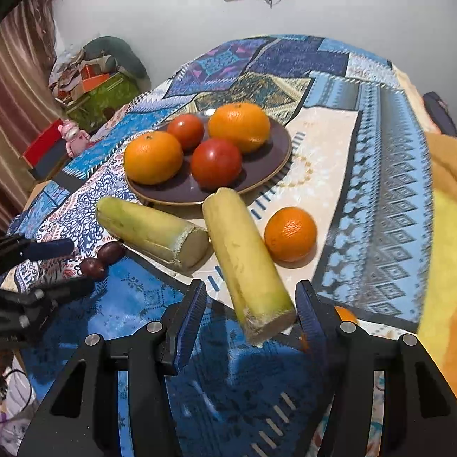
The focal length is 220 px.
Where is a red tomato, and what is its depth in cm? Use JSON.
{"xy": [217, 159], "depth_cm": 17.5}
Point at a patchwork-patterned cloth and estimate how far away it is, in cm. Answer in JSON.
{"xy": [385, 200], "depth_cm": 15.5}
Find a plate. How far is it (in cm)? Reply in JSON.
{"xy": [260, 165], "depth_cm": 21.3}
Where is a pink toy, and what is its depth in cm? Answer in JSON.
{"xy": [76, 138], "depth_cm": 68.6}
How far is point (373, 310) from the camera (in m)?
0.121
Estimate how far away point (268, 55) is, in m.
0.378
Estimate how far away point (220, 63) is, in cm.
41.8
